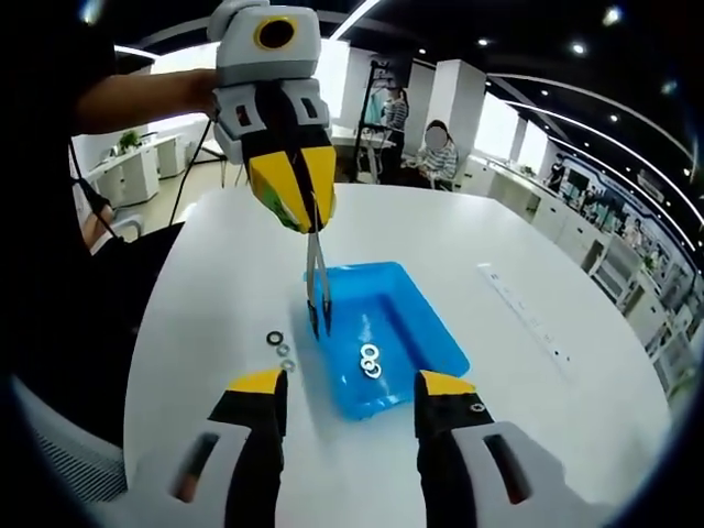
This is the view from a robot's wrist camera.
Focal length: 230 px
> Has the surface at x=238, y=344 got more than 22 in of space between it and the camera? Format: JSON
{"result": false}
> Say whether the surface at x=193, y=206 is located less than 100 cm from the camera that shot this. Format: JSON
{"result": false}
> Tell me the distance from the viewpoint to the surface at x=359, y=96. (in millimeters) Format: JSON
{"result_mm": 3253}
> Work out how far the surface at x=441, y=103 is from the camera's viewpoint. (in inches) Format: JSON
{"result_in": 123.2}
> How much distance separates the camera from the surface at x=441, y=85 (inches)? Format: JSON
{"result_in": 116.6}
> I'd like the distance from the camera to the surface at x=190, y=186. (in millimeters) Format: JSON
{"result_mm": 2502}
